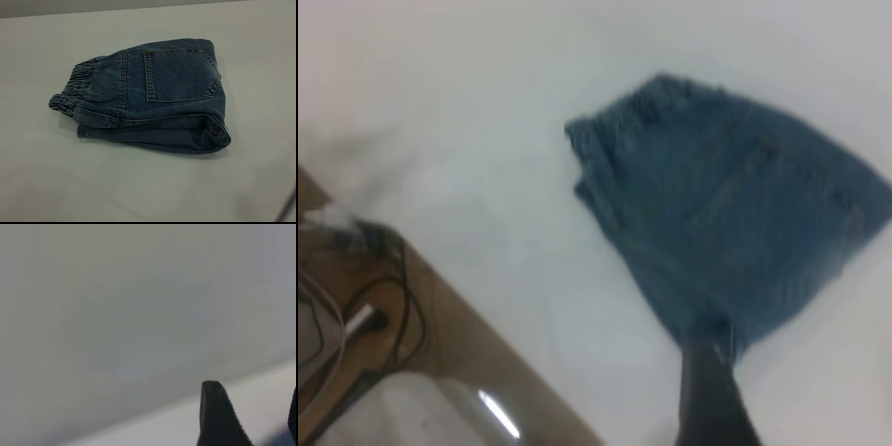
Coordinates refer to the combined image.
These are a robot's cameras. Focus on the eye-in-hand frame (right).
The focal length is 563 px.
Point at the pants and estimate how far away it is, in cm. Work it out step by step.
Pixel: (735, 205)
Opposite edges: (648, 81), (810, 299)
Apparent size = sqrt((810 - 648)**2 + (299 - 81)**2) = 272 px
Real size ~ 27.2 cm
Depth = focal length * real size / apparent size = 563 * 27.2 / 272 = 56.3 cm
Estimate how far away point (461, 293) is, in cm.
56.8
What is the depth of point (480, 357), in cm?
55.0
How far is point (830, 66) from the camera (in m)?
0.589
